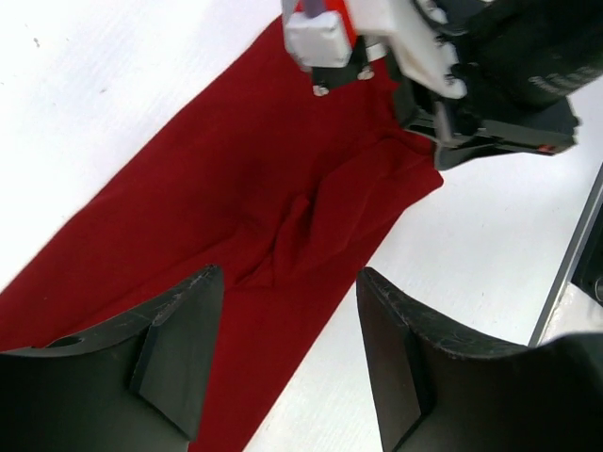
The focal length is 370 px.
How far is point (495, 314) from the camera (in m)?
0.367
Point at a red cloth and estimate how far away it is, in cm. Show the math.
Pixel: (277, 184)
Endpoints: (131, 163), (332, 312)
Size in the image = √((332 - 131)² + (312 - 163)²) = 250 px
Real size ≈ 18.9 cm
Distance from the camera = focal length × real size / size in the image = 370 × 18.9 / 250 = 28.0 cm
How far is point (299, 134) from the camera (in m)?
0.298
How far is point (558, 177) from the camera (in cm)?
40.5
